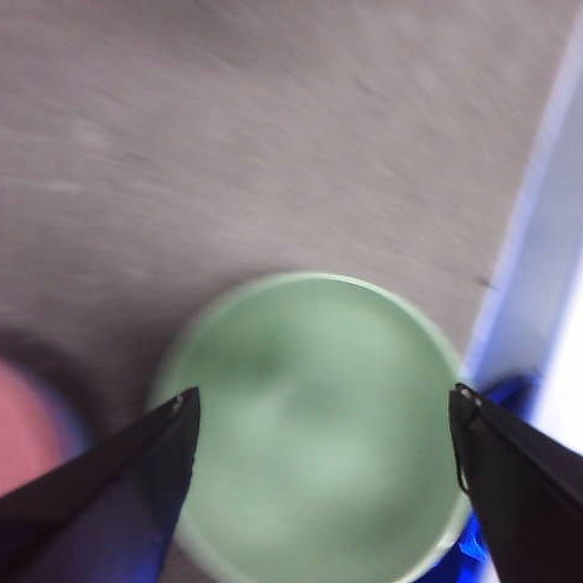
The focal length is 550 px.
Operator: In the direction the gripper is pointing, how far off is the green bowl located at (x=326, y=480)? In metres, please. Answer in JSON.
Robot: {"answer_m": 0.14}
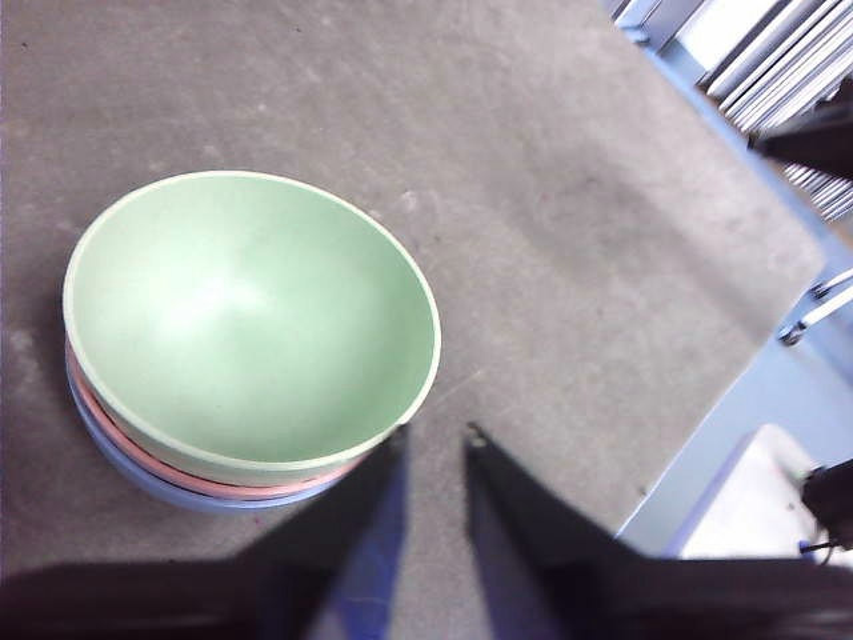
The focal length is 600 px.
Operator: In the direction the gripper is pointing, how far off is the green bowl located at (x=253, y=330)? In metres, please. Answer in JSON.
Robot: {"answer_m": 0.21}
